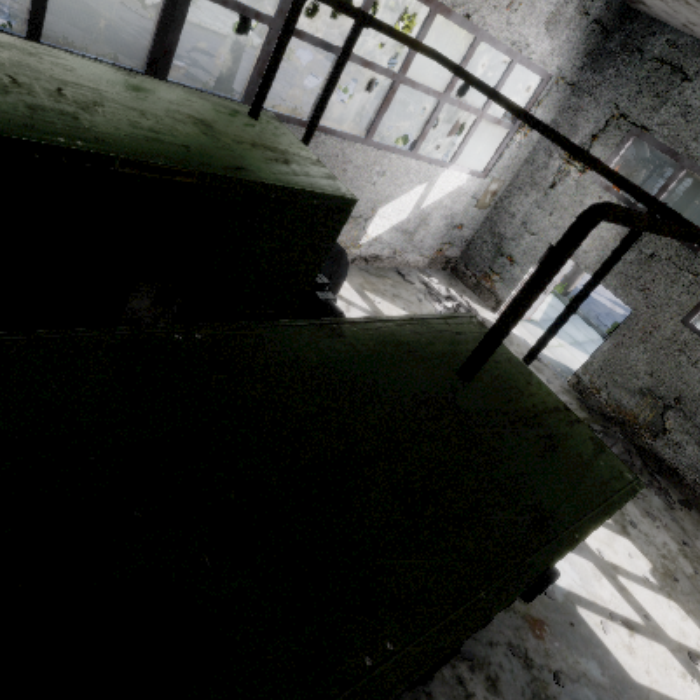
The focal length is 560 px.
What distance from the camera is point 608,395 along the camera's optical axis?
12.1 metres

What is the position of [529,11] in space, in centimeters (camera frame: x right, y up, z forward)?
(323, 610, 967)

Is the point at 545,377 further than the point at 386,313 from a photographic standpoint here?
Yes

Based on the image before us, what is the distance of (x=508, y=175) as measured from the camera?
1310 centimetres

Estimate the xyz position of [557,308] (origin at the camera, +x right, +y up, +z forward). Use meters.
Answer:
(6.40, 1.35, 17.03)

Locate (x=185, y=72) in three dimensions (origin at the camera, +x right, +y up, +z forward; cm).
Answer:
(-515, 879, 1724)

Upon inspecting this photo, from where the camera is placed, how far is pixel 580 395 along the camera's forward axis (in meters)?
12.6

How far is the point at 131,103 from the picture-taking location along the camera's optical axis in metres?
5.15

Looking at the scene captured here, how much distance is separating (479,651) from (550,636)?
122 centimetres

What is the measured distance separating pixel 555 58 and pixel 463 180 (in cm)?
298

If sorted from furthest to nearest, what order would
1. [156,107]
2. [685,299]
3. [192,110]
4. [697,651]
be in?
1. [685,299]
2. [697,651]
3. [192,110]
4. [156,107]

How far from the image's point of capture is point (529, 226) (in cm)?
1305

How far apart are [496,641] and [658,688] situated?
2.44 metres

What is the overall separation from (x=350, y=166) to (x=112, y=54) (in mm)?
9804

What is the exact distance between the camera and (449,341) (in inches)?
179

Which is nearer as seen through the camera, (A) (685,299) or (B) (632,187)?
(B) (632,187)

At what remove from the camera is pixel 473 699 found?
5754 millimetres

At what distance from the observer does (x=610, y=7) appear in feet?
35.5

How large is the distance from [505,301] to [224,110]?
9204 mm

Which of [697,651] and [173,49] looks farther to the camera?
[697,651]

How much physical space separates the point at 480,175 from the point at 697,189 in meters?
17.7

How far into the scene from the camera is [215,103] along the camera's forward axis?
630 cm

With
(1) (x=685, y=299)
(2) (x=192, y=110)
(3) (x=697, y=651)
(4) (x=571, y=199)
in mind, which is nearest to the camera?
(2) (x=192, y=110)
